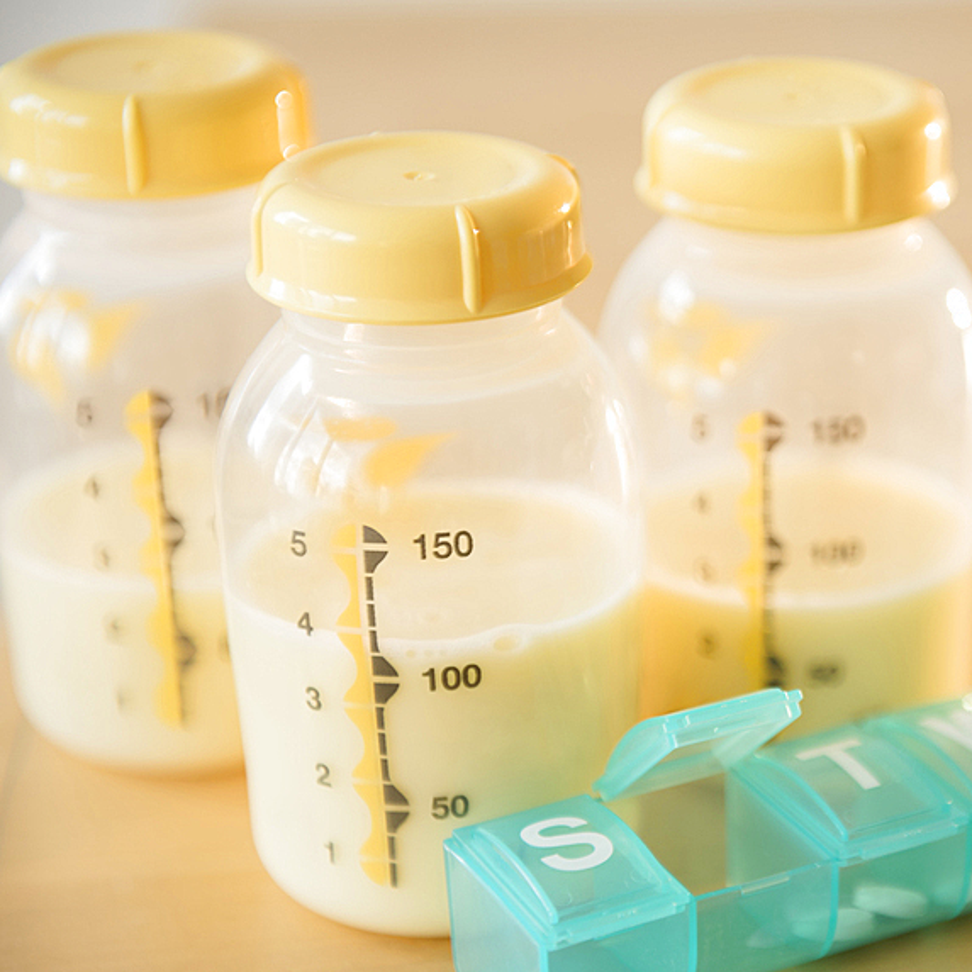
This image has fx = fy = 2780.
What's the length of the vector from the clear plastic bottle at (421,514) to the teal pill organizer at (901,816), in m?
0.086
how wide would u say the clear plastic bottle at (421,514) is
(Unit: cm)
6.3
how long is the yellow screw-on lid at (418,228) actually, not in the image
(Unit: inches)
1.8
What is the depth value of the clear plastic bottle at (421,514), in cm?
41.5
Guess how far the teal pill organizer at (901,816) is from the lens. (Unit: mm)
425
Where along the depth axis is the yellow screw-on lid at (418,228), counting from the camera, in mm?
388
